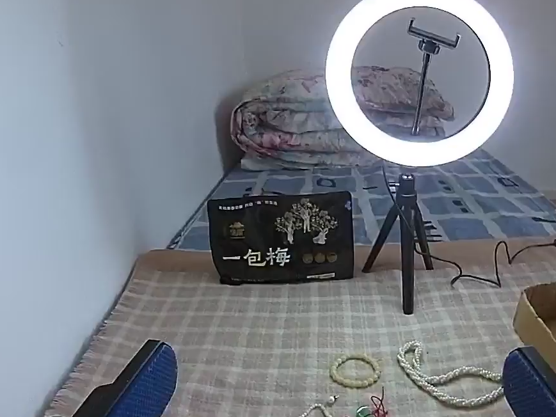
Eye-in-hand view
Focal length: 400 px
The real-world width of the black snack bag is close to fourteen centimetres.
The span of the black snack bag along its longest direction is twenty-three centimetres.
Looking through the camera, the black snack bag is about sixty-three centimetres away.
The tripod @ x=411, y=224 appears at a camera distance of fifty-eight centimetres.
